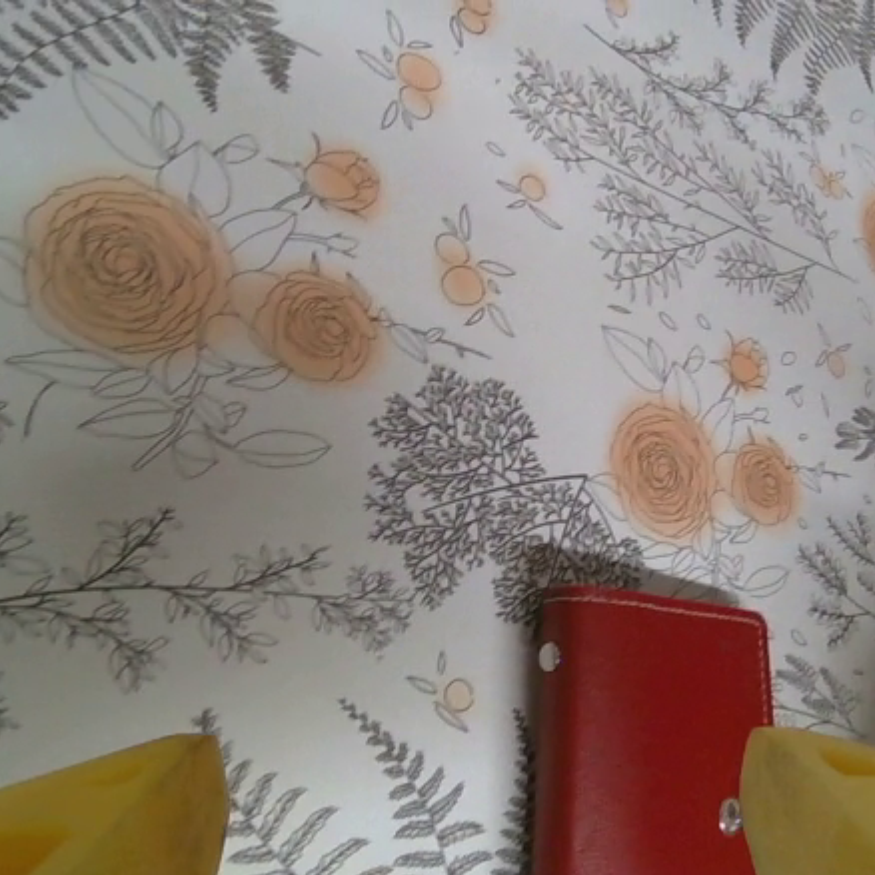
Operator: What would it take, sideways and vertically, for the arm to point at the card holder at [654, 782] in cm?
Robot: 4.1 centimetres to the right / 7.0 centimetres down
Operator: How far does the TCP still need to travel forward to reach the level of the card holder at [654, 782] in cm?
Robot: 6.2 centimetres
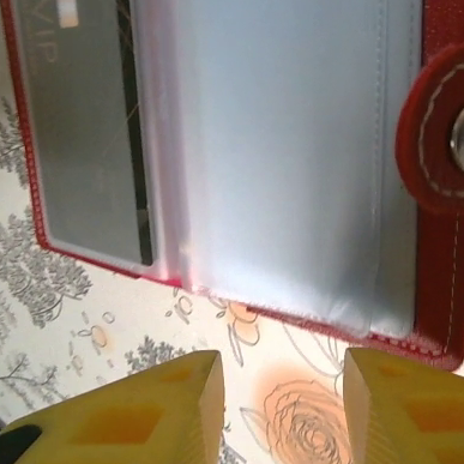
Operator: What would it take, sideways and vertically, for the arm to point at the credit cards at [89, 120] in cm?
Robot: 5.8 centimetres to the left / 3.2 centimetres up
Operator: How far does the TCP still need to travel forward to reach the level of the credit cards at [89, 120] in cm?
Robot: 6.7 centimetres
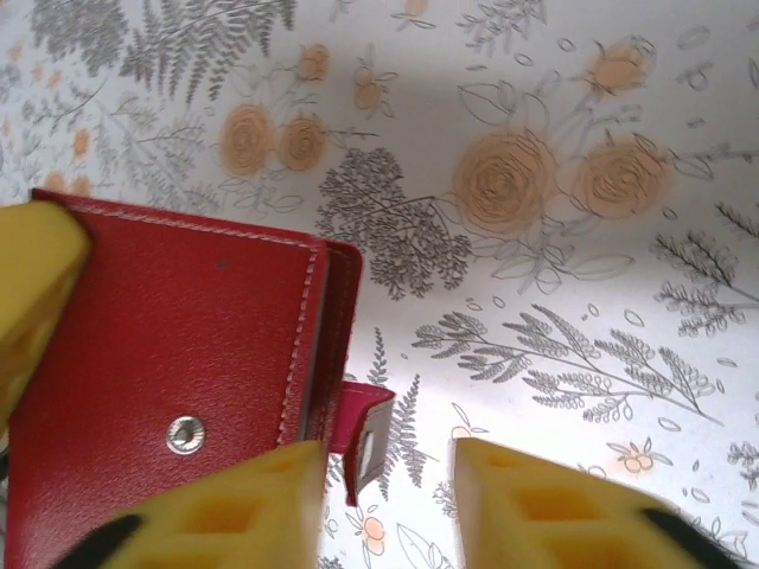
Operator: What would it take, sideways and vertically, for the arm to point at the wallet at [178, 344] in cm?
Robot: 5.0 centimetres to the left / 1.1 centimetres up
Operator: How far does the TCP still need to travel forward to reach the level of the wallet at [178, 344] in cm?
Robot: 2.6 centimetres
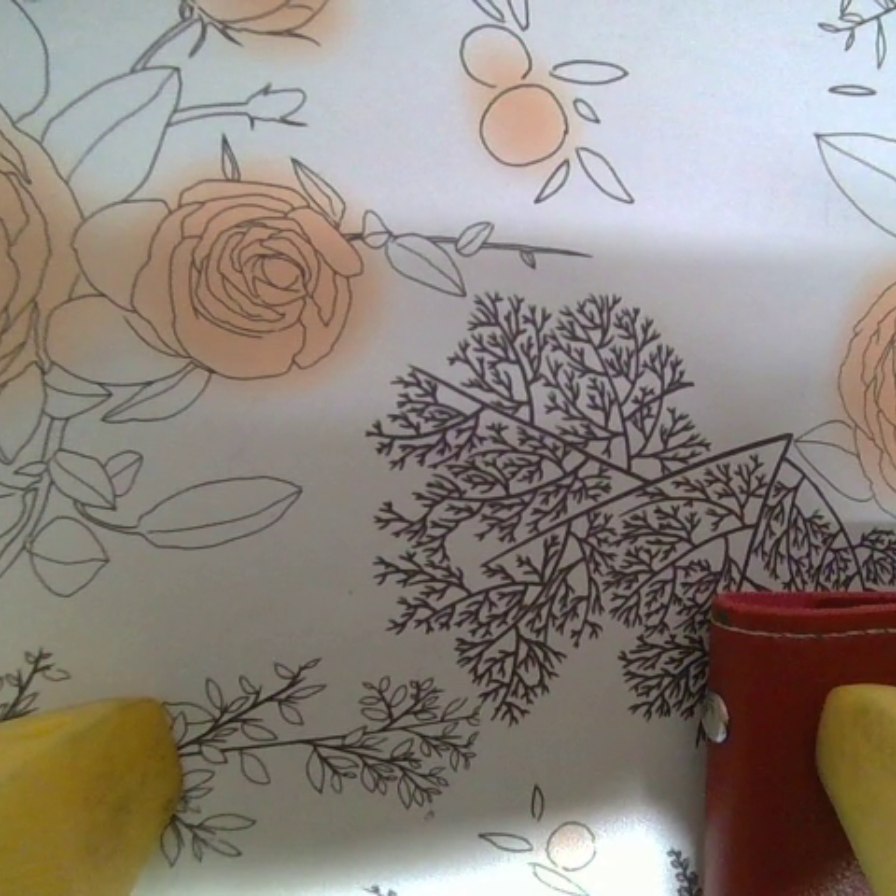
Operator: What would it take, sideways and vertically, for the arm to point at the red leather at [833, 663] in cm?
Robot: 4.2 centimetres to the right / 0.5 centimetres up
